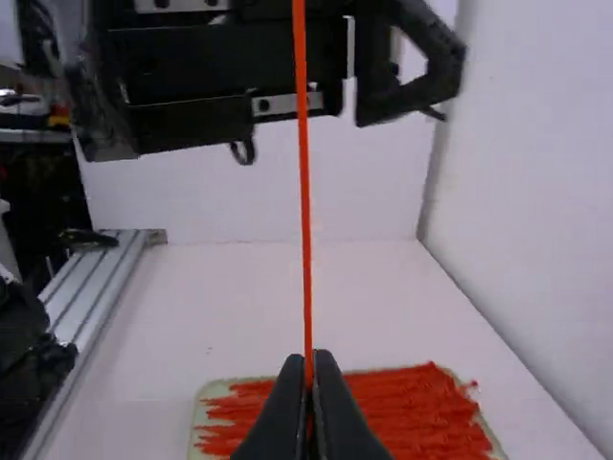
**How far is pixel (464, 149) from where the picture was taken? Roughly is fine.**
I'd say 31 in.

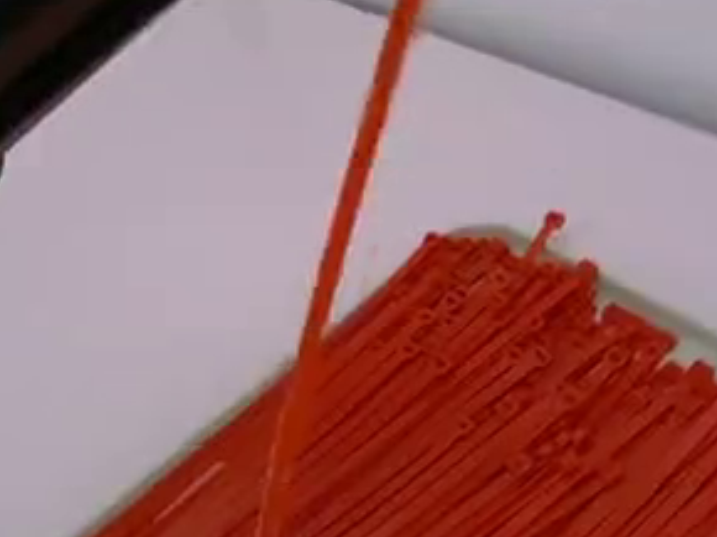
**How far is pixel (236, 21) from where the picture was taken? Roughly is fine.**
I'd say 30 in.

